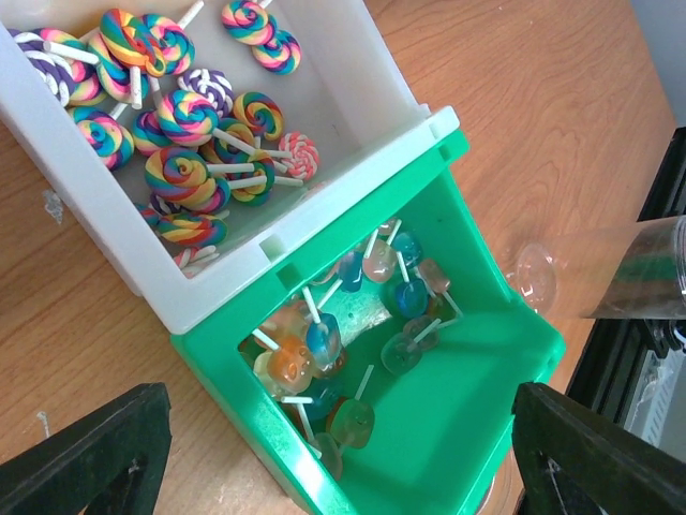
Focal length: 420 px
So how far away from us is the white bin seen at 370,90 in this picture? Tell me briefly.
Depth: 0.221 m.
Give the depth of the green bin seen at 482,259 relative to the camera. Answer in a sentence.
It's roughly 0.237 m from the lens.
how far between the green bin seen at 482,259 and the white bin seen at 370,90
Answer in a sentence.
That's roughly 0.111 m.
What is the distance between the camera and point 132,275? Tell me briefly.
Approximately 0.101 m.
How far is point 400,335 from me, looking through this camera? Answer in a sentence.
Its depth is about 0.237 m.
How far is point 247,241 to point 400,335? Answer in a sentence.
It comes to 0.140 m.
Find the distance between point 594,32 and the camera. Tell me briefly.
0.469 m, roughly.
